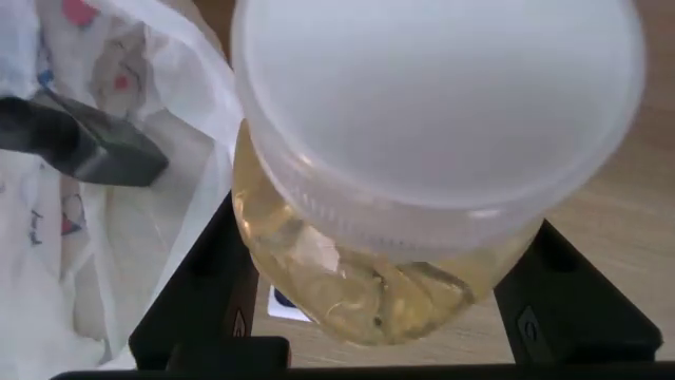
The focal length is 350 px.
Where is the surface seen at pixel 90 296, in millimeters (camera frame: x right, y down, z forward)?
(-221, 96, 307)

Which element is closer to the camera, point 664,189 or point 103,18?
point 103,18

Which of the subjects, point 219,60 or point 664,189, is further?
point 664,189

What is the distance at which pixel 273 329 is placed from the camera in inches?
12.35

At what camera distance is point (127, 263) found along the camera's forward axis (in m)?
0.32

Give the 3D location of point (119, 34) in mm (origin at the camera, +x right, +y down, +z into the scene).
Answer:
(-182, -130, 288)

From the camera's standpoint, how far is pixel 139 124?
0.33 meters

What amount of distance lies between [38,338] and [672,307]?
575mm

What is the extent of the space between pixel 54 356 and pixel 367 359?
0.26 m

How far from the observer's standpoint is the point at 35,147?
0.649 feet

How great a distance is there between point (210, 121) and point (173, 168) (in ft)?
0.21

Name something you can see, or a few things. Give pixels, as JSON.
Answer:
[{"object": "white lid", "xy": [438, 97]}]

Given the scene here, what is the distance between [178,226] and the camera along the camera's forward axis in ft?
1.07

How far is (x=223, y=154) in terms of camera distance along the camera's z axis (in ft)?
1.05

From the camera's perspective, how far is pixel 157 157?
0.30m

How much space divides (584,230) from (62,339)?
491 millimetres

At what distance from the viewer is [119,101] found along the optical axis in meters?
0.31
